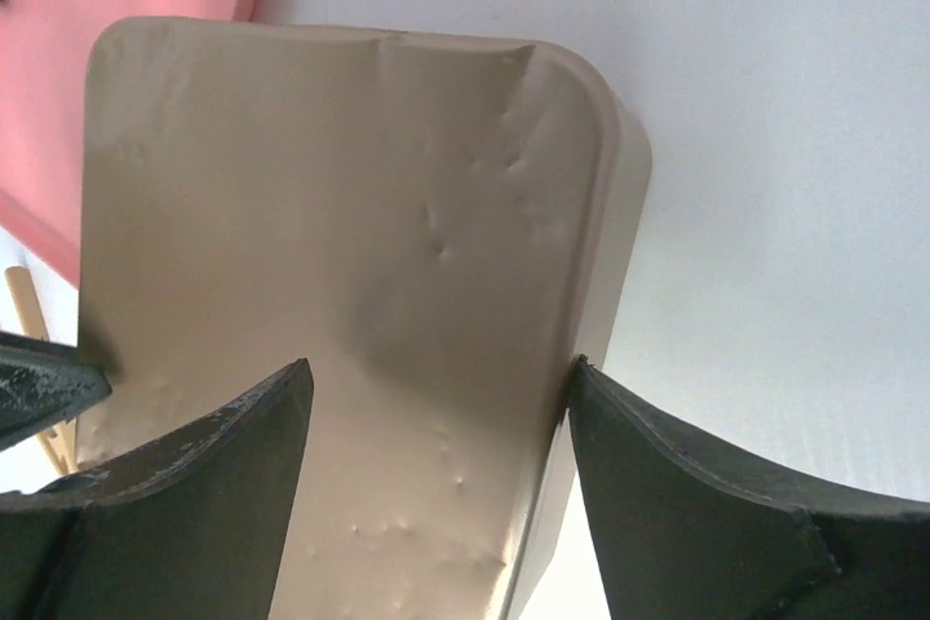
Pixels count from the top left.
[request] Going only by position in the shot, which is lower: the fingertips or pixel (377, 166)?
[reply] The fingertips
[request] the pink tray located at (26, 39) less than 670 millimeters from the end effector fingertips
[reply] Yes
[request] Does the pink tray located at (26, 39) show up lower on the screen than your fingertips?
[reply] No
